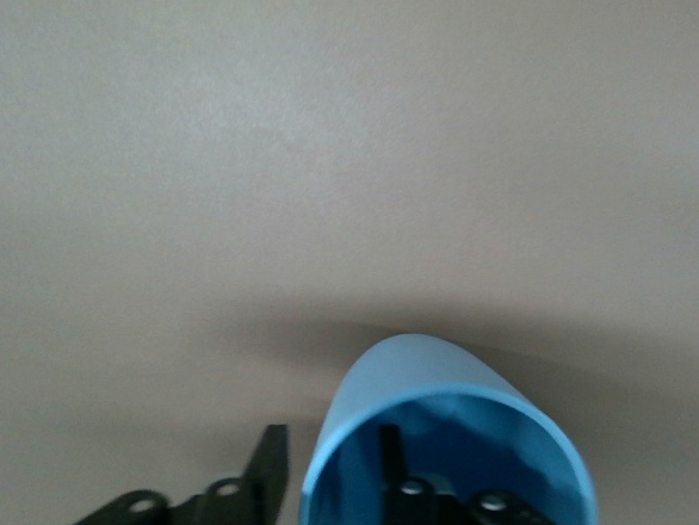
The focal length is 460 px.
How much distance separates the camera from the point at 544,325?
211 millimetres

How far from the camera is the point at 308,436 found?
221 millimetres

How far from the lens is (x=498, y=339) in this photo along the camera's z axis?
0.21 m

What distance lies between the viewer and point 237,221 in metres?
0.21

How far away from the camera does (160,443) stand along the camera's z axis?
0.22 metres

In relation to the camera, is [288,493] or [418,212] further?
[288,493]

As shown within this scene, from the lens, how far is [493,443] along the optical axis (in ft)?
0.60

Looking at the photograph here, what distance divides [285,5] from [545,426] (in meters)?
0.19

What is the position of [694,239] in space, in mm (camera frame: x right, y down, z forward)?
(156, -11, 204)

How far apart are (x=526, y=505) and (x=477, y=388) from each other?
0.03 meters

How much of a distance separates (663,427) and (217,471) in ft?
0.72

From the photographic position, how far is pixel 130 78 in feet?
0.66

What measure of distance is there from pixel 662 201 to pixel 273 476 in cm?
19.7

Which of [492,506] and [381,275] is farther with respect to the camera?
[381,275]

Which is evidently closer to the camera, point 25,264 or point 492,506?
point 492,506

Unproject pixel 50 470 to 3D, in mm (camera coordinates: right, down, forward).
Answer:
(-146, 102, 224)

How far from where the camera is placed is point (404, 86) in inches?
7.81

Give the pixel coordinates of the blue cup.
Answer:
(446, 457)
